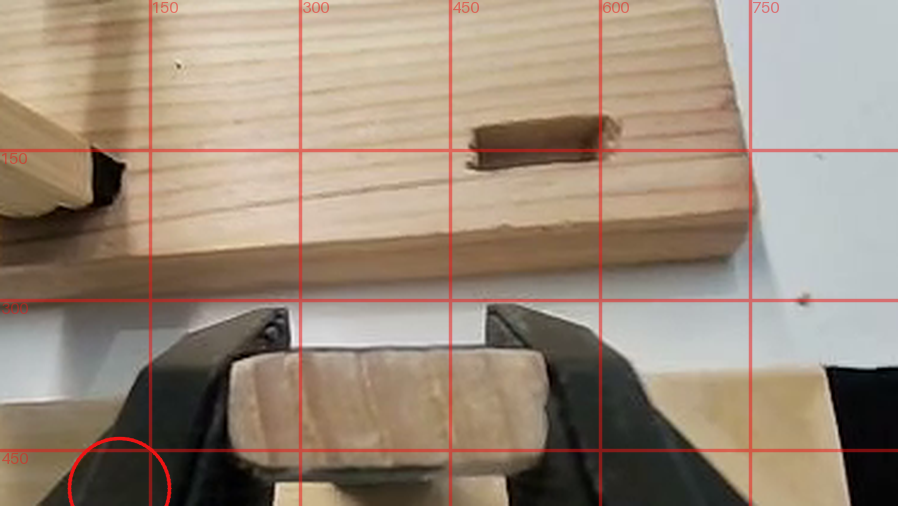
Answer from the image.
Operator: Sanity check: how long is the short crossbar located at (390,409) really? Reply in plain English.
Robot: 1.2 in or so.
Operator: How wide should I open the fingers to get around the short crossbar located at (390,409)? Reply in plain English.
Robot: Probably around 0.5 in.
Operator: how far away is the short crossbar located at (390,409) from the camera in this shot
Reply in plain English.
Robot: 2.8 in from the camera.
